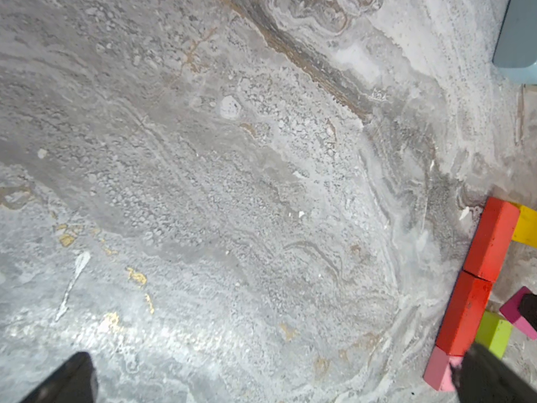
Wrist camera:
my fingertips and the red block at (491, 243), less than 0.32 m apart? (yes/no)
Yes.
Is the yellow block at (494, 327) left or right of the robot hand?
Right.
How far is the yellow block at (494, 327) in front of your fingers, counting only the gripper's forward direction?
0.157 m.
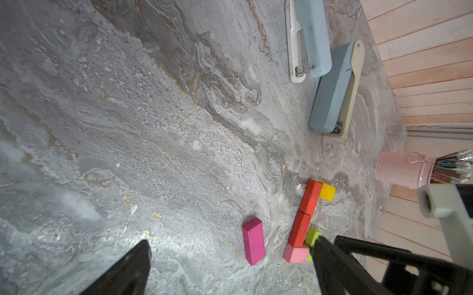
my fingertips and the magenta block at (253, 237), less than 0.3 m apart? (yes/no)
Yes.
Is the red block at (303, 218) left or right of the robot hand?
Right.
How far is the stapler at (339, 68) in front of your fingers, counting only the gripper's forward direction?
0.231 m.
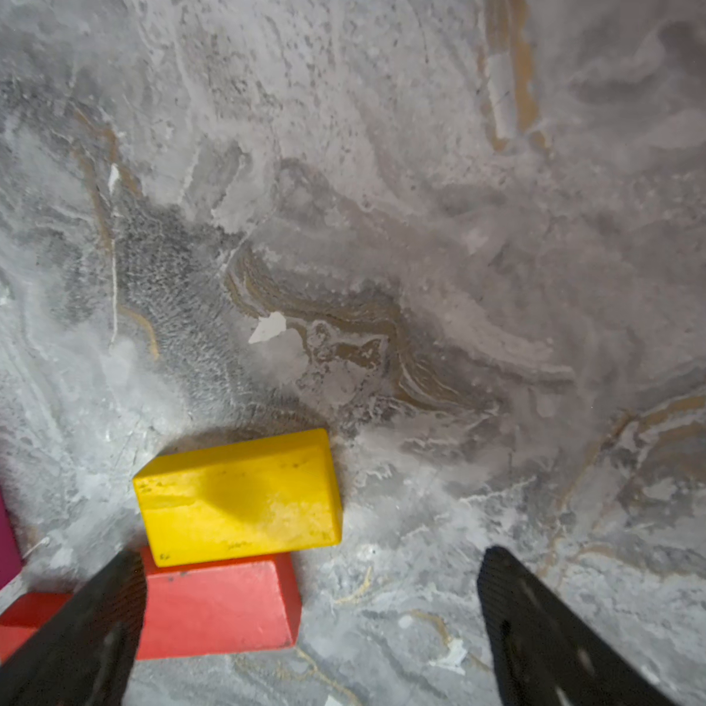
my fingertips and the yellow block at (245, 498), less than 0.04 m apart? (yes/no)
Yes.
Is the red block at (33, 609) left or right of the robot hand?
Left.
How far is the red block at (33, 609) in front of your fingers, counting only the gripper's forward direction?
0.023 m.
